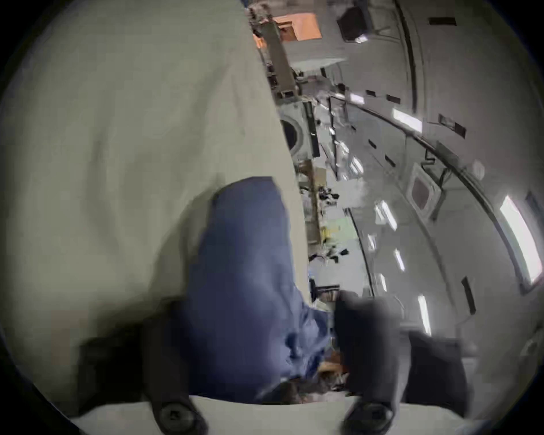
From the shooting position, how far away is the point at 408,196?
3.07 metres

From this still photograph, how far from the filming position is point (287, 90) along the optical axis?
120.2cm

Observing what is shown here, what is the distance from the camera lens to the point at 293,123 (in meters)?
1.29

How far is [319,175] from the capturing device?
202.1cm

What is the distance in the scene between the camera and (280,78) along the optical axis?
112.2cm

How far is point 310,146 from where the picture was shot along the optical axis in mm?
1438
